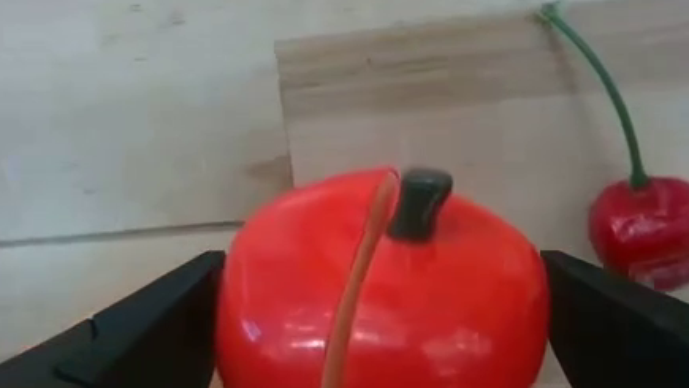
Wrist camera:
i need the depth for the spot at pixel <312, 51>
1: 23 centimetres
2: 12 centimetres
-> 2
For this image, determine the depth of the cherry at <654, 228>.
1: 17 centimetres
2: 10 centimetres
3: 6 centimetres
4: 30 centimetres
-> 2
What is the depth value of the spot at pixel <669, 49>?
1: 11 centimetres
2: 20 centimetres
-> 1
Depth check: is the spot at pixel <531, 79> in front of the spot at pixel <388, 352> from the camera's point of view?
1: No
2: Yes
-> 1
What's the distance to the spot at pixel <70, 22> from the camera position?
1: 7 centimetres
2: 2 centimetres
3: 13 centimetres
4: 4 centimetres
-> 3
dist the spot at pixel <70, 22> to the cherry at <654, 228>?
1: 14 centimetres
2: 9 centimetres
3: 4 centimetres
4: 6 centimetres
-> 1
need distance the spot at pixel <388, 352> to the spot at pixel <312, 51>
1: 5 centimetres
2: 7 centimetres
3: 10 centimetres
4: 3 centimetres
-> 2
